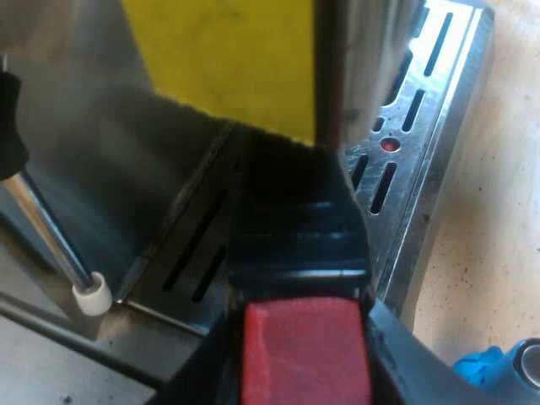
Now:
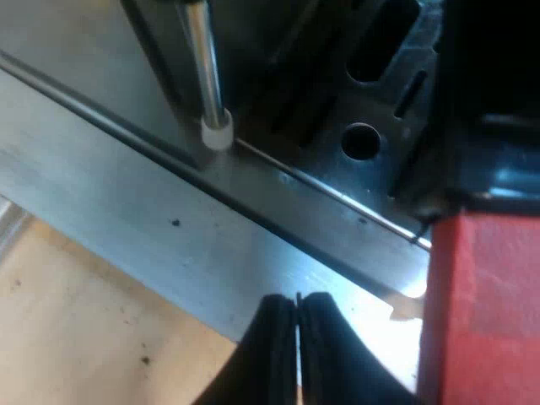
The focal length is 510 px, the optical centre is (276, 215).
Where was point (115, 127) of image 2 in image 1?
[11, 311]
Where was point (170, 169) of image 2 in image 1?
[64, 344]
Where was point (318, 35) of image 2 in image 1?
[206, 198]
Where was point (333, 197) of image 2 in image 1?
hidden
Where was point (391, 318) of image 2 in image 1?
out of view
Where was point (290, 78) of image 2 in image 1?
[181, 238]
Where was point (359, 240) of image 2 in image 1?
hidden
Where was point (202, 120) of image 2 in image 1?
[73, 287]
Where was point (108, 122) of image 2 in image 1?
[4, 307]
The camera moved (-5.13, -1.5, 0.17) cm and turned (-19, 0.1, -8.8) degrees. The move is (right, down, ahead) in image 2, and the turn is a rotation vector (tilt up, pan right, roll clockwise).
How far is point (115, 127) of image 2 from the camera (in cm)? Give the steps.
Match in image 1: (11, 311)
Lens distortion: small
With the camera's turn undone = (11, 311) rotated by (19, -0.1, 8.8) degrees = (10, 99)
Parallax in x = 10 - 115 = -105 px
Pixels from centre = 10 - 276 = -266 px
Depth = (focal length · move right - pixels from centre · move ahead) / parallax = (510 · (-5.13) - (-266) · 0.17) / (-105) = (-2616.3 - (-45.22)) / (-105) = -2571.08 / (-105) = 24.5 cm
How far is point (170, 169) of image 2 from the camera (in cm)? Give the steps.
Match in image 1: (64, 344)
Lens distortion: small
With the camera's turn undone = (64, 344) rotated by (19, -0.1, 8.8) degrees = (63, 139)
Parallax in x = 63 - 170 = -107 px
Pixels from centre = 63 - 276 = -213 px
Depth = (focal length · move right - pixels from centre · move ahead) / parallax = (510 · (-5.13) - (-213) · 0.17) / (-107) = (-2616.3 - (-36.21)) / (-107) = -2580.09 / (-107) = 24.1 cm
